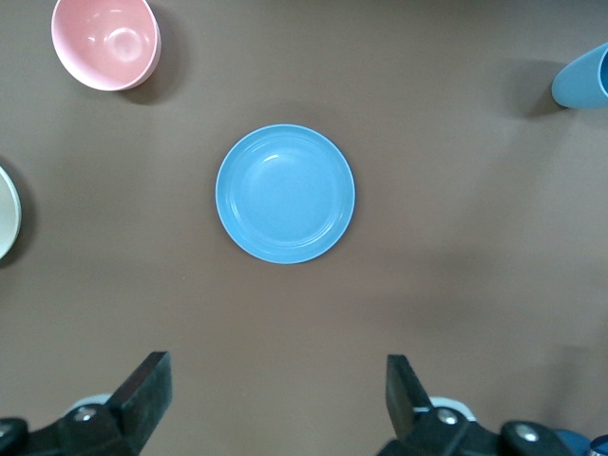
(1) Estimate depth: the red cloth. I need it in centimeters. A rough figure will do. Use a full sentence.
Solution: I can't see the red cloth here.
(2) Point to the blue plate.
Solution: (x=284, y=195)
